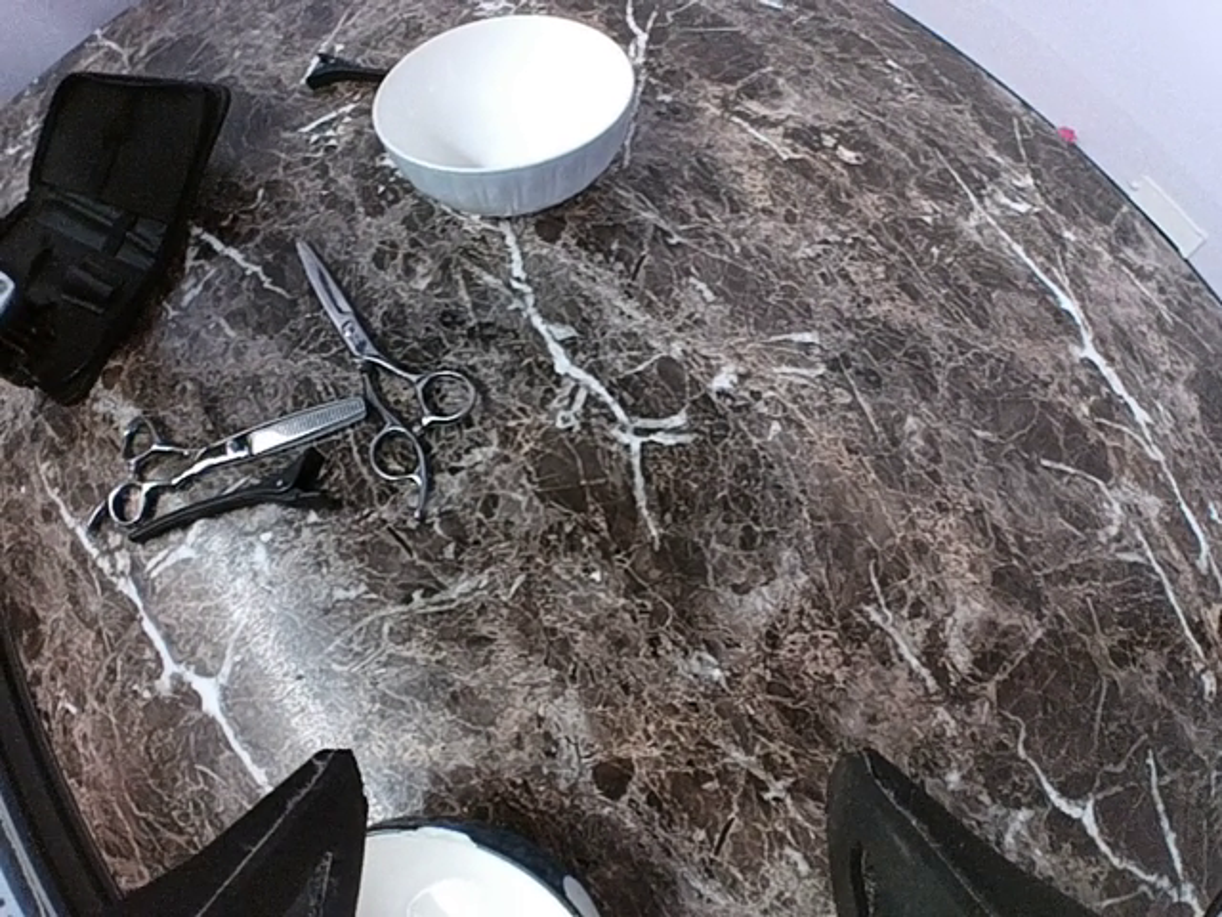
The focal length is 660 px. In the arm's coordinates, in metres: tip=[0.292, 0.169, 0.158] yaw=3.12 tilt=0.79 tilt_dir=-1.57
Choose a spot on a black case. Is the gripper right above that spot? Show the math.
Black case: at (96, 234)
Spot straight below the gripper: (606, 729)
Error right in the picture ≈ -0.330 m
Error up in the picture ≈ 0.267 m
Picture right, in the arm's axes = (cos(yaw), sin(yaw)) = (cos(3.12), sin(3.12)) = (-1.000, 0.022)
Picture up, in the arm's axes = (-sin(yaw), cos(yaw)) = (-0.022, -1.000)
Move = error right · picture right + error up · picture up = -0.330 · (-1.000, 0.022) + 0.267 · (-0.022, -1.000) = (0.324, -0.274) m
New position = tip + move = (0.292, 0.169) + (0.324, -0.274) = (0.616, -0.105) m
Distance to move = √(0.324² + (-0.274)²) = 0.424 m
Lined up (within 0.02 m)? 0.424 ≥ 0.02, so no
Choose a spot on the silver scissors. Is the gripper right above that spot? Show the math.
Silver scissors: at (128, 501)
Spot straight below the gripper: (606, 729)
Error right in the picture ≈ -0.239 m
Error up in the picture ≈ 0.090 m
Picture right, in the arm's axes = (cos(yaw), sin(yaw)) = (cos(3.12), sin(3.12)) = (-1.000, 0.022)
Picture up, in the arm's axes = (-sin(yaw), cos(yaw)) = (-0.022, -1.000)
Move = error right · picture right + error up · picture up = -0.239 · (-1.000, 0.022) + 0.090 · (-0.022, -1.000) = (0.237, -0.095) m
New position = tip + move = (0.292, 0.169) + (0.237, -0.095) = (0.529, 0.074) m
Distance to move = √(0.237² + (-0.095)²) = 0.255 m
Lined up (within 0.02 m)? 0.255 ≥ 0.02, so no
